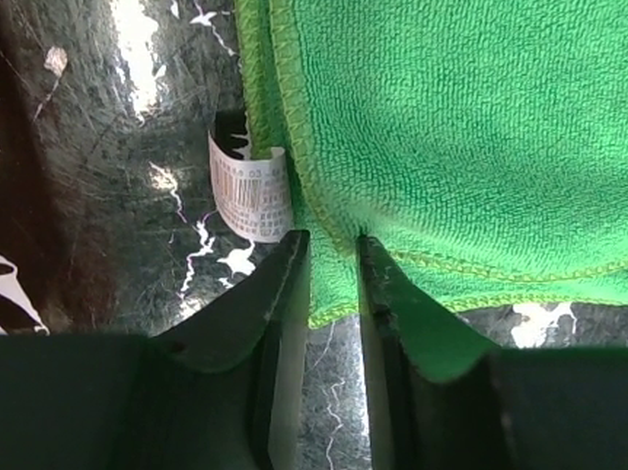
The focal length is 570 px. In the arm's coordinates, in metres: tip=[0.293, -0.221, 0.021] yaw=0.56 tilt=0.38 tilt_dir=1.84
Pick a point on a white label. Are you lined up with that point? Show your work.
White label: pixel (252, 188)
Spot straight below the gripper: (331, 244)
Offset right in the picture ≈ -0.019 m
Offset up in the picture ≈ 0.020 m
Picture right, in the arm's axes = (cos(yaw), sin(yaw)) = (cos(0.56), sin(0.56)) = (0.847, 0.531)
Picture up, in the arm's axes = (-sin(yaw), cos(yaw)) = (-0.531, 0.847)
Move = offset right * picture right + offset up * picture up = -0.019 * (0.847, 0.531) + 0.020 * (-0.531, 0.847) = (-0.027, 0.007) m
Goal = tip + move = (0.293, -0.221) + (-0.027, 0.007) = (0.266, -0.214) m
Length of the move = sqrt((-0.027)^2 + 0.007^2) = 0.028 m
Lined up (within 0.02 m)? 0.028 >= 0.02, so no
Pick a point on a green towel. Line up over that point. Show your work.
Green towel: pixel (523, 34)
Spot straight below the gripper: (331, 244)
Offset right in the picture ≈ 0.044 m
Offset up in the picture ≈ 0.056 m
Picture right, in the arm's axes = (cos(yaw), sin(yaw)) = (cos(0.56), sin(0.56)) = (0.847, 0.531)
Picture up, in the arm's axes = (-sin(yaw), cos(yaw)) = (-0.531, 0.847)
Move = offset right * picture right + offset up * picture up = 0.044 * (0.847, 0.531) + 0.056 * (-0.531, 0.847) = (0.008, 0.071) m
Goal = tip + move = (0.293, -0.221) + (0.008, 0.071) = (0.301, -0.150) m
Length of the move = sqrt(0.008^2 + 0.071^2) = 0.071 m
Lined up already (within 0.02 m)? 0.071 >= 0.02, so no
